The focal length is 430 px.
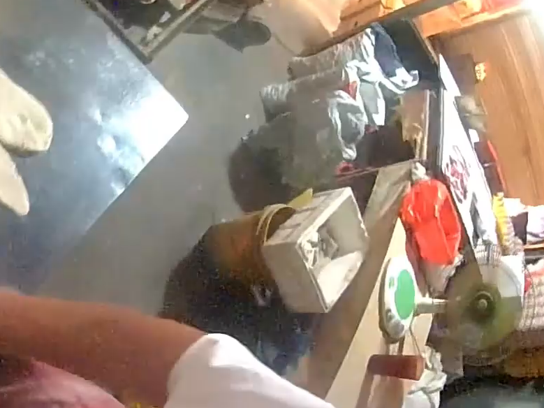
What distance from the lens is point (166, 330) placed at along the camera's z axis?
1.151ft

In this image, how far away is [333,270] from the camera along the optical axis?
4.831 feet

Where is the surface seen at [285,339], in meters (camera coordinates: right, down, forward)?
(0.059, 0.429, 1.351)

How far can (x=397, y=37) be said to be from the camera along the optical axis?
6.481 ft

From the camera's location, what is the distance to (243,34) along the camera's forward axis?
1.88 metres

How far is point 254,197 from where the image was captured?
1.76 m

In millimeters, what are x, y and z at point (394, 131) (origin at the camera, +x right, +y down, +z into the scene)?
(600, -335, 1973)

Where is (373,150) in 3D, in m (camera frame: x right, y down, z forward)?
(0.485, -0.244, 1.956)

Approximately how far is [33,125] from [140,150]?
7.00 inches

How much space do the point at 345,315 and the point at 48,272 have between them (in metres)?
0.97

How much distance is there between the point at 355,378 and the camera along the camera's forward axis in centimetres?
115.7

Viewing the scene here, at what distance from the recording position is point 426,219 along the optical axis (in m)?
1.49

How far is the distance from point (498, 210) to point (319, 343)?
1.55 metres

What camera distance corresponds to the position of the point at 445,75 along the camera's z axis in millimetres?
1927

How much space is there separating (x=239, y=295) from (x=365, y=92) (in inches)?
41.08

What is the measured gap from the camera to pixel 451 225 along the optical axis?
153.6 centimetres
